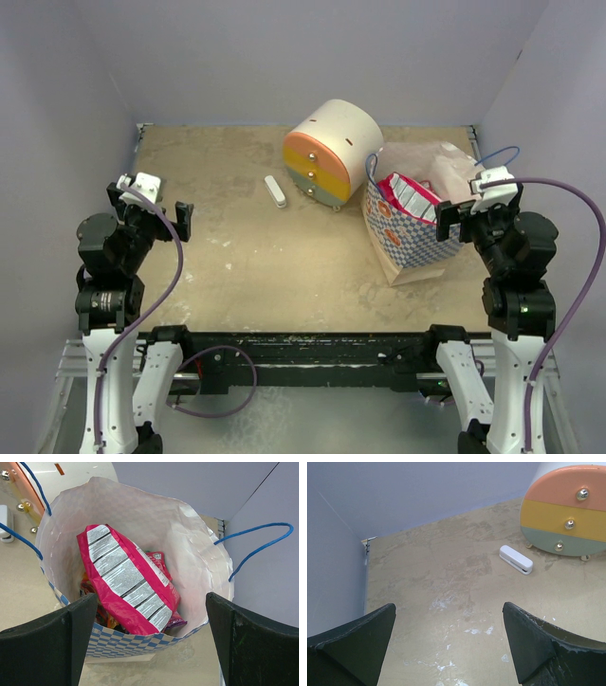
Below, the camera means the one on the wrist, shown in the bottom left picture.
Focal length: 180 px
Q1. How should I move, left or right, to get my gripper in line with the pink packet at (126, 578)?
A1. left

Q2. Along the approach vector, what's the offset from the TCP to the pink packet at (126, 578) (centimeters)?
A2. 11.1

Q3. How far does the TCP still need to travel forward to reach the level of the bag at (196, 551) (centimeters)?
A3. 17.8

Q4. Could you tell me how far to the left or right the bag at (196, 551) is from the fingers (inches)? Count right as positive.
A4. +3.4

